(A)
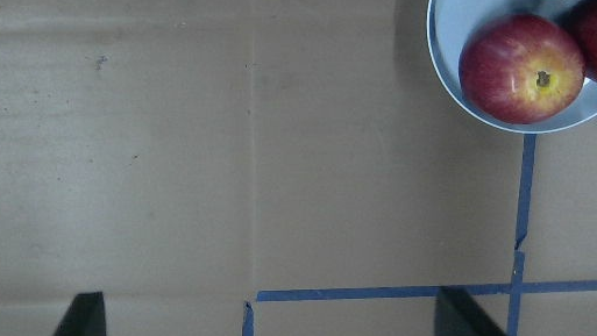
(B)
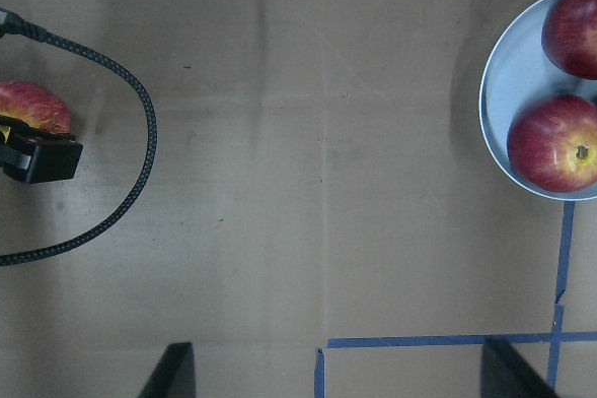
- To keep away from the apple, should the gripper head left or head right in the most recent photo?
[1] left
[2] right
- 1
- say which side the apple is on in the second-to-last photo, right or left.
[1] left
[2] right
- 2
